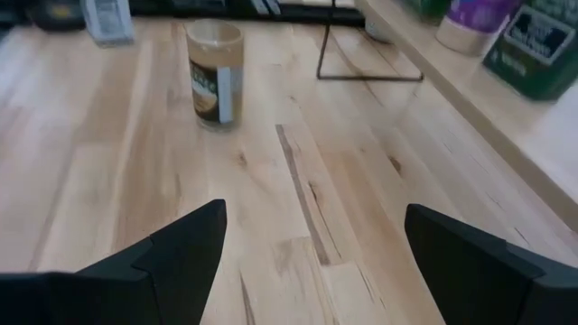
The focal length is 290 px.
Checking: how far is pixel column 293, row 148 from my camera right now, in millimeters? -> about 359 mm
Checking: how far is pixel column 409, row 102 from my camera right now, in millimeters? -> about 474 mm
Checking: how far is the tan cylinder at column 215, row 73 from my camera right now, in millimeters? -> about 302 mm
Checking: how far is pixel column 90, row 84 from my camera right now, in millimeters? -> about 390 mm
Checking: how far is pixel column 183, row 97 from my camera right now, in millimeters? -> about 398 mm
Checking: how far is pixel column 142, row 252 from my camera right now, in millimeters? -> about 66 mm
